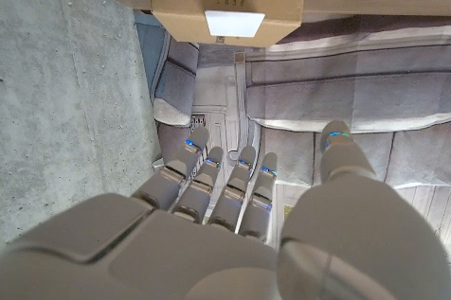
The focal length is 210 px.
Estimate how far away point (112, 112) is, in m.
0.485
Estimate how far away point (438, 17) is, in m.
0.452
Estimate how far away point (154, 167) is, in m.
0.675
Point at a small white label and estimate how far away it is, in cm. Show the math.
Position in the image: (229, 24)
Opposite edges: (208, 22), (259, 25)
Size in pixels = sqrt((259 - 208)^2 + (25 - 22)^2) = 51 px
Actual size: about 5.4 cm
Distance from the camera = focal length * actual size / size in pixels = 210 * 5.4 / 51 = 22.2 cm
